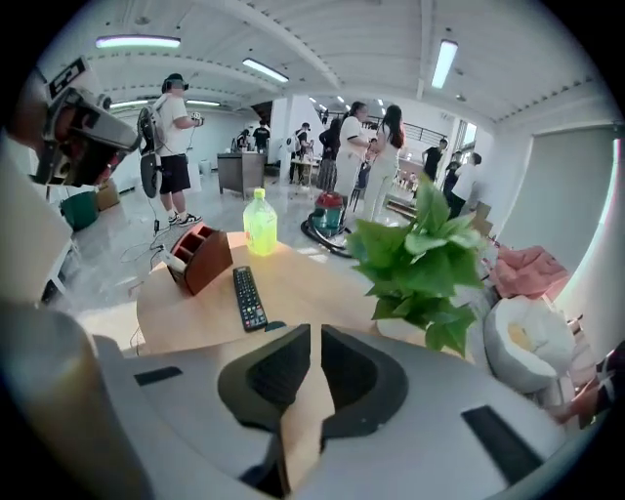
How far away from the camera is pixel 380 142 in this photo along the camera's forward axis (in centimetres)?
141.9

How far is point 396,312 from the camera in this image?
22.0 centimetres

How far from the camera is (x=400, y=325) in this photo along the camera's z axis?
0.875 feet

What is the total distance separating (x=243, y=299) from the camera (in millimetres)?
313

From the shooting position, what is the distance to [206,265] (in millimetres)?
329

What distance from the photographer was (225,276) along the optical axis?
38.3 cm

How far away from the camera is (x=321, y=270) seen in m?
0.471

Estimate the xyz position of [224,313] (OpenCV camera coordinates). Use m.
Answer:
(-0.207, 0.144, 0.295)

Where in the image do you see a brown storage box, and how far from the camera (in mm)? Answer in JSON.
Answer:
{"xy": [200, 257], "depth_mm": 305}

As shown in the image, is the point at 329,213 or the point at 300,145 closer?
the point at 329,213

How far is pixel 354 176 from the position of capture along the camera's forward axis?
1.702 m

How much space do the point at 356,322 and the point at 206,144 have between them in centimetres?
697.2

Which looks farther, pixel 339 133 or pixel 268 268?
pixel 339 133

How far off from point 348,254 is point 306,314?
1087mm

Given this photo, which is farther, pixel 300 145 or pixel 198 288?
pixel 300 145

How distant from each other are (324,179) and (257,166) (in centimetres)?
133.2

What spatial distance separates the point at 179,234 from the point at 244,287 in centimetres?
158.9

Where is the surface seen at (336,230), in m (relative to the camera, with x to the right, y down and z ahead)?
(0.249, -0.232, 1.629)
